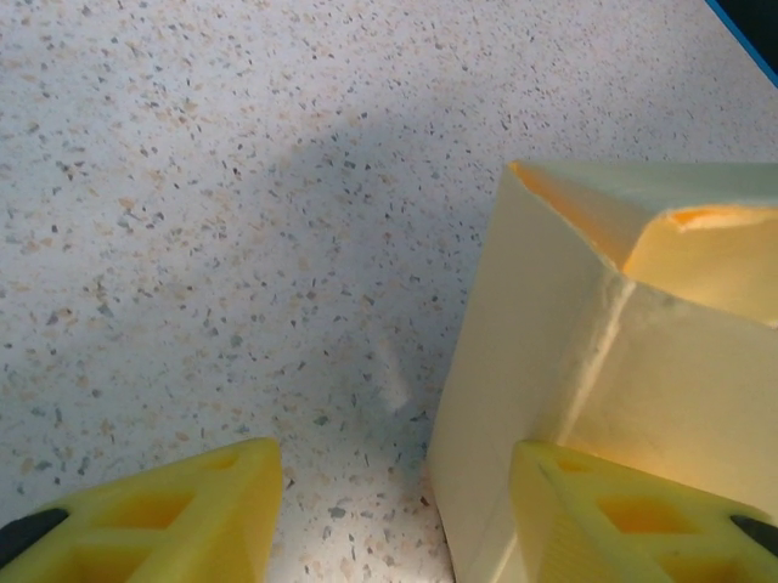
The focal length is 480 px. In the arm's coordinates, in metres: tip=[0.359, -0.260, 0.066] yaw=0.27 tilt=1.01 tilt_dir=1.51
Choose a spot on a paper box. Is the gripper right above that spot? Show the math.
Paper box: at (620, 340)
Where the gripper would land: (311, 481)
Error right in the picture: about 0.020 m
Error up in the picture: about 0.016 m
Picture right, in the arm's axes = (cos(yaw), sin(yaw)) = (cos(0.27), sin(0.27)) = (0.964, 0.267)
Picture up, in the arm's axes = (-sin(yaw), cos(yaw)) = (-0.267, 0.964)
Move = error right * picture right + error up * picture up = 0.020 * (0.964, 0.267) + 0.016 * (-0.267, 0.964) = (0.015, 0.021) m
Target = tip + move = (0.359, -0.260) + (0.015, 0.021) = (0.374, -0.239) m
Distance to move = sqrt(0.015^2 + 0.021^2) = 0.026 m
Lined up (within 0.02 m)? 0.026 >= 0.02, so no
